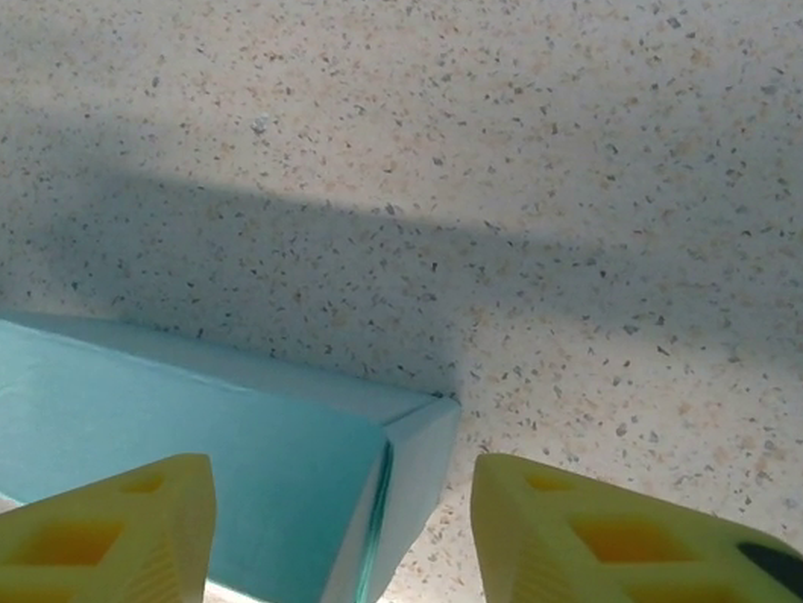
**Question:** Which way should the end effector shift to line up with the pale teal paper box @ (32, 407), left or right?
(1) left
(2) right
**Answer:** (1) left

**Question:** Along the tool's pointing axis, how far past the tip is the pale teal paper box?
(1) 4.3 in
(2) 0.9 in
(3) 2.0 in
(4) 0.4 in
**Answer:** (3) 2.0 in

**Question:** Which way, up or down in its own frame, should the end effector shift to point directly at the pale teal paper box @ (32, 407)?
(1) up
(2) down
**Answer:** (2) down

